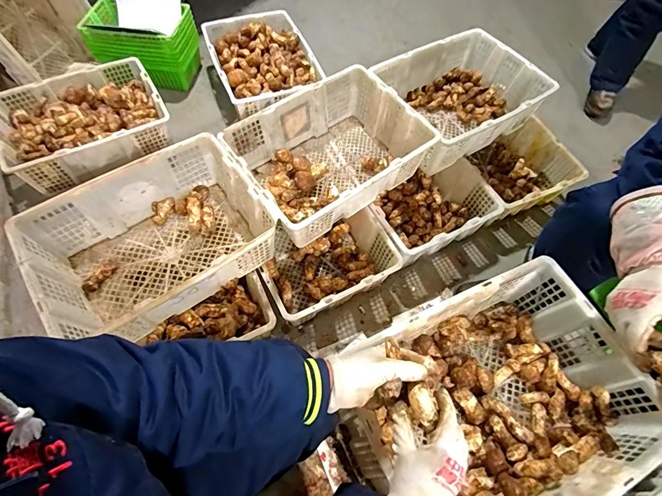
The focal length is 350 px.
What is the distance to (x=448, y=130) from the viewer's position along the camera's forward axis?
46.04 inches

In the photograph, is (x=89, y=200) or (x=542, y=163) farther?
(x=542, y=163)

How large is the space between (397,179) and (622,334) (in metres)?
0.636

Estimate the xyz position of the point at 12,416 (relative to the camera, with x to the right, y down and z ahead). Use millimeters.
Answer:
(-167, 89, 185)

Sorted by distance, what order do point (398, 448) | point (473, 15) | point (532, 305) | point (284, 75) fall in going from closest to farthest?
1. point (398, 448)
2. point (532, 305)
3. point (284, 75)
4. point (473, 15)

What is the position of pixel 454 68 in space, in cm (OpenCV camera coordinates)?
(43.1, -62.8, 122.8)

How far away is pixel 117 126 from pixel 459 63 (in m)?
1.204

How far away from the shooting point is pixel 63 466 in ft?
0.681

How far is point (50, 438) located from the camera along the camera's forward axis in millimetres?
208

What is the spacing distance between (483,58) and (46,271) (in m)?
1.435

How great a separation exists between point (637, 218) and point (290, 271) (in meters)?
0.809

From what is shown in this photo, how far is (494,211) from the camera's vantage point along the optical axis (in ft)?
3.420

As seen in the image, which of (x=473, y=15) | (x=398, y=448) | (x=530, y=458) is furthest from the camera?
(x=473, y=15)

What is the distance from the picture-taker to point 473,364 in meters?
0.714

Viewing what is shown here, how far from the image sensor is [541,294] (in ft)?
2.399

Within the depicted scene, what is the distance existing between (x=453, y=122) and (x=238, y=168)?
0.744m

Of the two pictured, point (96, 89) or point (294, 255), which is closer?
point (294, 255)

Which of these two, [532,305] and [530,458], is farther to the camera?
[532,305]

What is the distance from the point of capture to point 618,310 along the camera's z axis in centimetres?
50.6

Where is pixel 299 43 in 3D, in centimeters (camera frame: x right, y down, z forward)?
(-12.5, -80.5, 138.0)

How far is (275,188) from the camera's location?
986 millimetres

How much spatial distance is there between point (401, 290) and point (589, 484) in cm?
61.8

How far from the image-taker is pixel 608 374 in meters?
0.633
